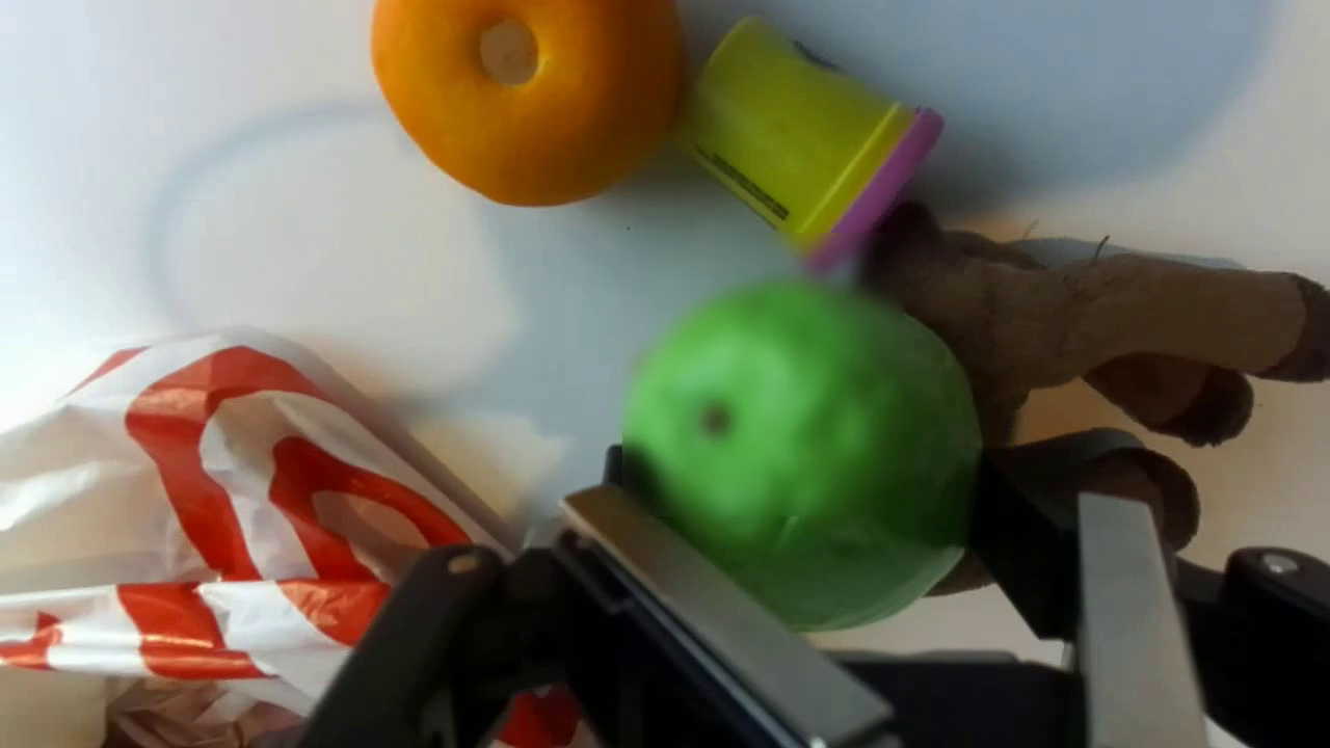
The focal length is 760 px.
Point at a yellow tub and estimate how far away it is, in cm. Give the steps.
Location: (778, 135)
Edge pixels: (699, 75), (892, 204)
Size in the image = sqrt((892 - 699)**2 + (204 - 75)**2) = 232 px
True size ~ 5.7 cm
Distance = focal length * true size / size in the image = 760 * 5.7 / 232 = 18.7 cm
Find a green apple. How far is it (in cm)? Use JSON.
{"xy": [800, 435], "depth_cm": 12.6}
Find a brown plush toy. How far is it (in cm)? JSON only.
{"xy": [1091, 311], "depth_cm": 17.2}
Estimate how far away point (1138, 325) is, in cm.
17.3
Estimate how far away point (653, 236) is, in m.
0.231
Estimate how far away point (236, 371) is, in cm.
23.1
